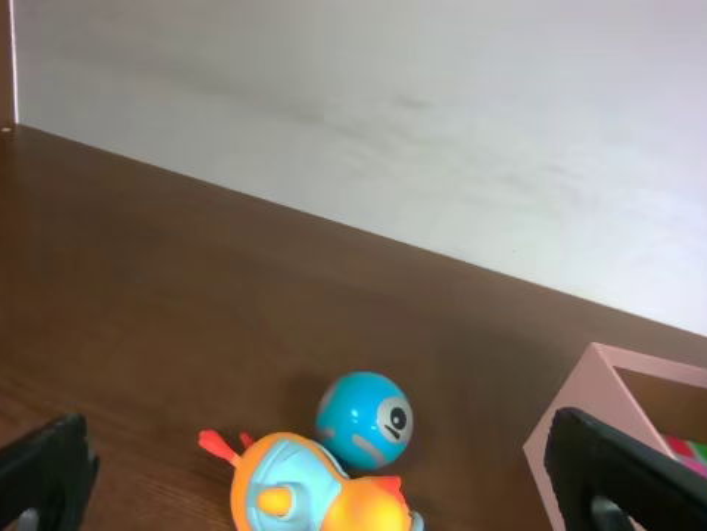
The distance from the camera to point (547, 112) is 0.544 m.
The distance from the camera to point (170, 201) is 0.562 m.
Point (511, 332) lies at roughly 0.506 m from the camera.
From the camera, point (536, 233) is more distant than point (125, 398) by 0.303 m.
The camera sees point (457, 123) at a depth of 0.562 m.
